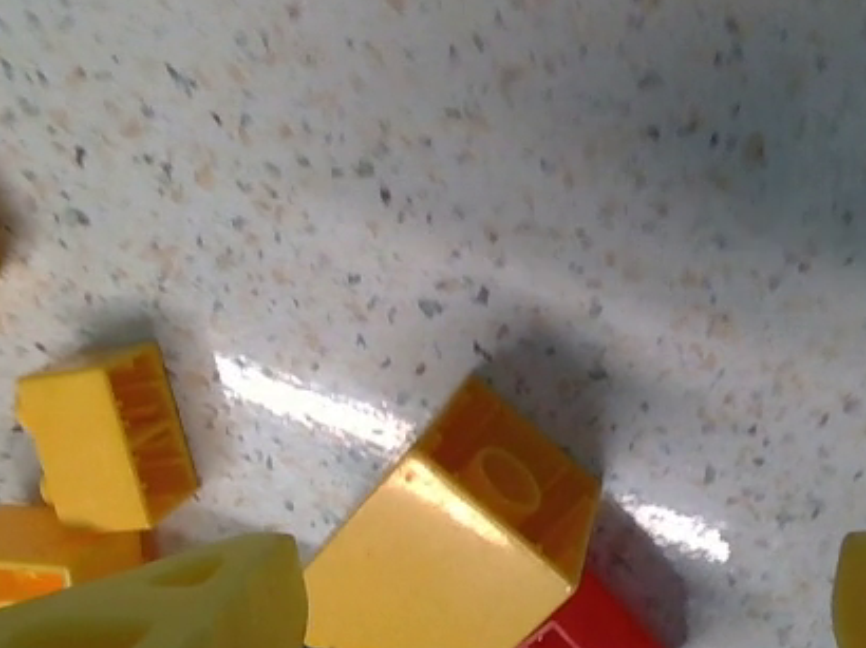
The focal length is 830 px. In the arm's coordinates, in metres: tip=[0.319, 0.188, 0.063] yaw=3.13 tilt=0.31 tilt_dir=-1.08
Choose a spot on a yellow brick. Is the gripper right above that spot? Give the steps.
Yellow brick: pixel (446, 564)
Where the gripper would land: (612, 406)
Gap right in the image ≈ -0.022 m
Gap up in the image ≈ -0.014 m
Image right, in the arm's axes = (cos(yaw), sin(yaw)) = (cos(3.13), sin(3.13)) = (-1.000, 0.012)
Image up, in the arm's axes = (-sin(yaw), cos(yaw)) = (-0.012, -1.000)
Move = gap right × image right + gap up × image up = -0.022 × (-1.000, 0.012) + (-0.014) × (-0.012, -1.000) = (0.022, 0.014) m
Goal = tip + move = (0.319, 0.188) + (0.022, 0.014) = (0.341, 0.202) m
Length of the move = √(0.022² + 0.014²) = 0.026 m
Lined up (within 0.02 m)? 0.026 ≥ 0.02, so no
